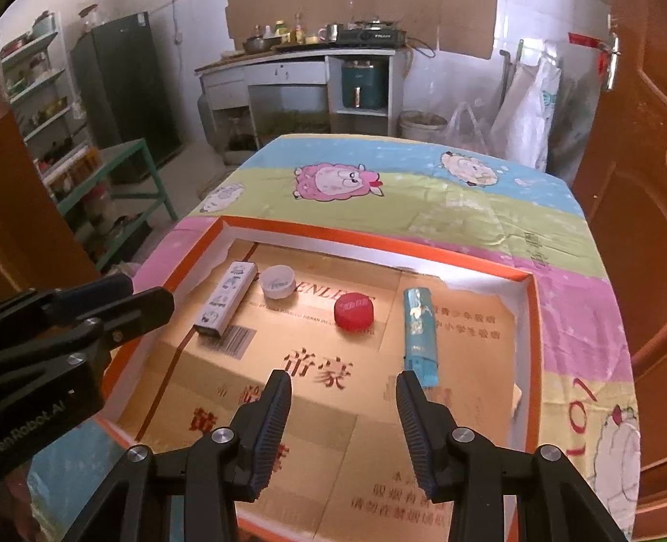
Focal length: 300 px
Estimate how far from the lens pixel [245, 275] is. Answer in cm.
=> 25.4 centimeters.
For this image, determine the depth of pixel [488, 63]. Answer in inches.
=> 51.4 inches.
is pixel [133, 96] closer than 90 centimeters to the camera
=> Nope.
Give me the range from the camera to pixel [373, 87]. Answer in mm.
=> 1369 millimeters.
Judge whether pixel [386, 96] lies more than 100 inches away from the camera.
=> Nope.
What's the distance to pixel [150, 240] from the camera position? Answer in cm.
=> 144.6 centimeters.
